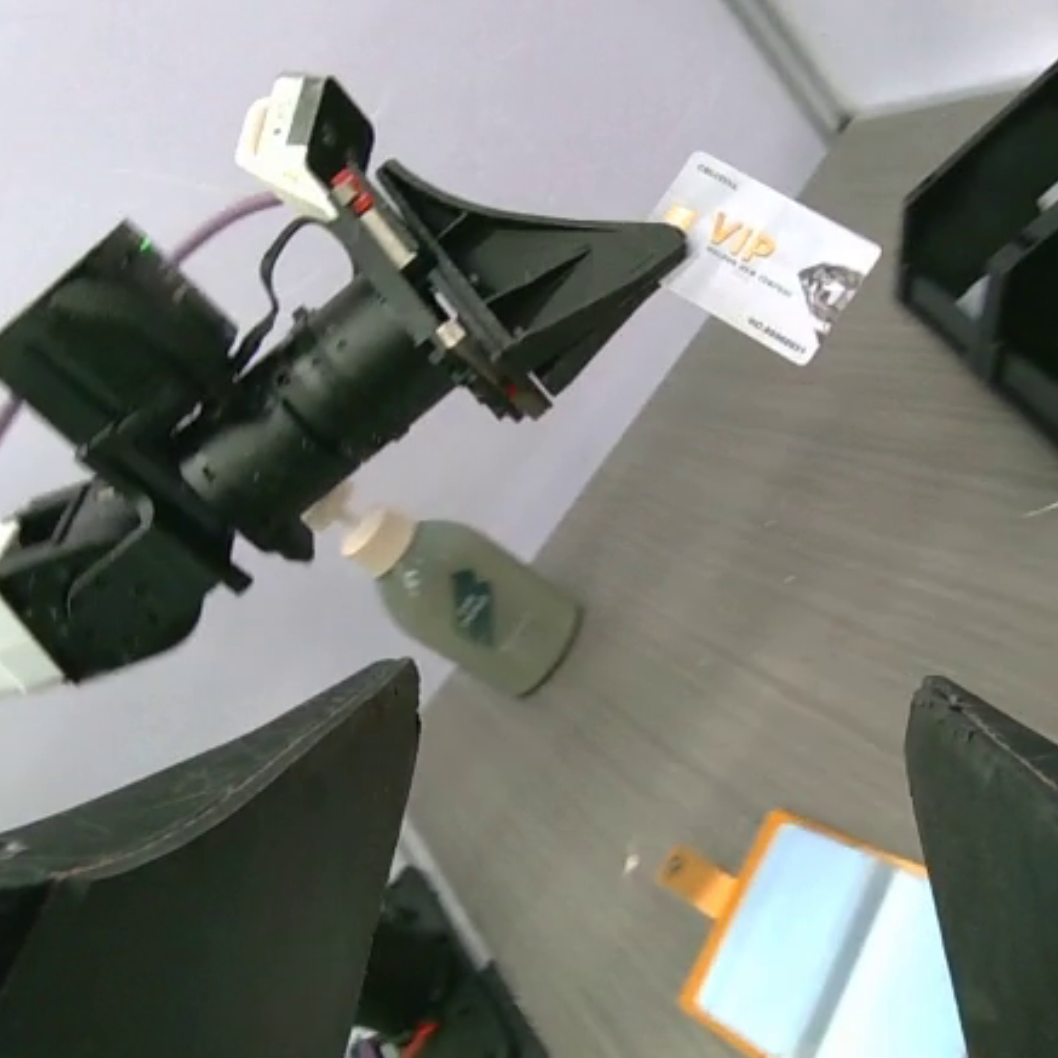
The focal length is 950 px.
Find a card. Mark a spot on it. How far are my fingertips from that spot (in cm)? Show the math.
Where the fingertips would meet: pixel (656, 692), depth ≈ 14.9 cm
Card: pixel (773, 255), depth ≈ 36.0 cm
Ahead = object depth − fingertip depth = 36.0 − 14.9 = 21.1 cm
Right of the fingertips ≈ 4.1 cm
Down from the fingertips ≈ -14.0 cm
Total distance = √(ahead² + right² + down²) = √(21.1² + 4.1² + (-14.0)²) = 25.7 cm
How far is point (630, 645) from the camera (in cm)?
63.8
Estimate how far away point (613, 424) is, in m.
0.85
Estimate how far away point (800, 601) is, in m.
0.55
